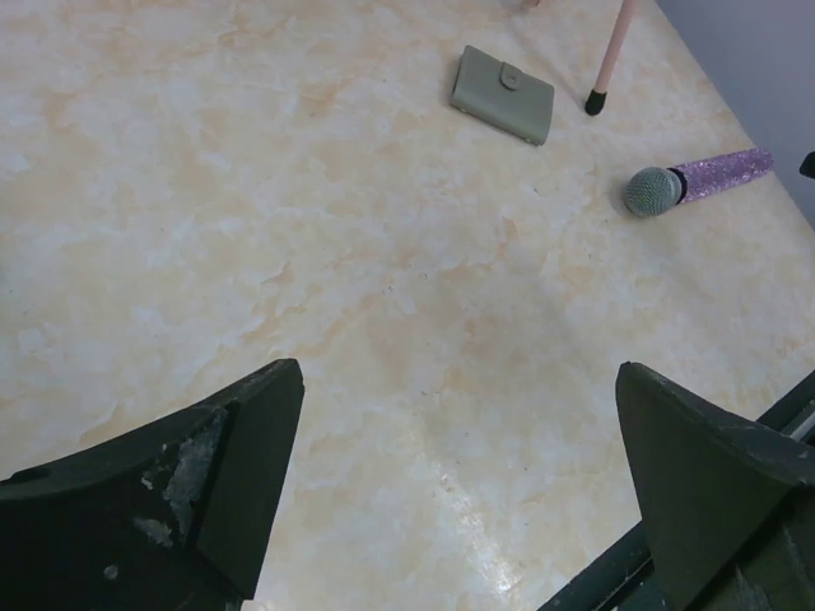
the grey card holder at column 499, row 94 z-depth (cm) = 54.5
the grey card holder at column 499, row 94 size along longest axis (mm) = 104
